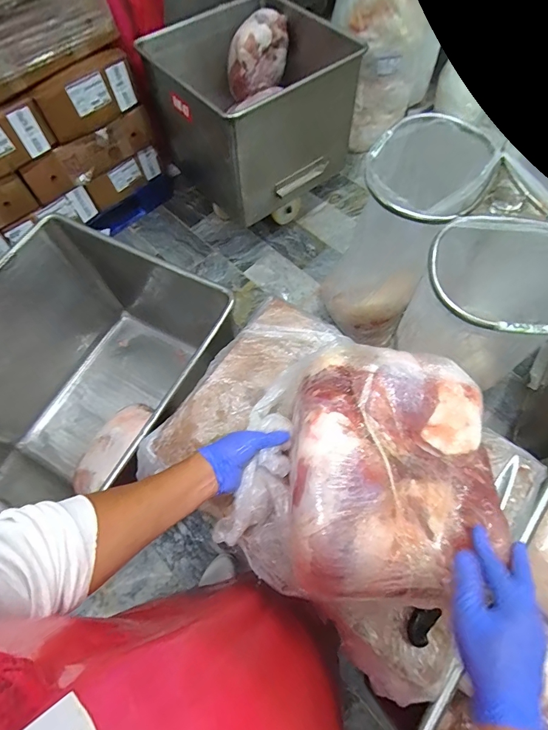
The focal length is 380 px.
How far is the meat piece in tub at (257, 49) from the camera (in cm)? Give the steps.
Edges: (260, 8), (252, 96)
Physical size ≈ 33.1 cm
Size in the image = sqrt((260 - 252)^2 + (96 - 8)^2) = 88 px
Depth = focal length * physical size / size in the image = 380 * 33.1 / 88 = 142.9 cm
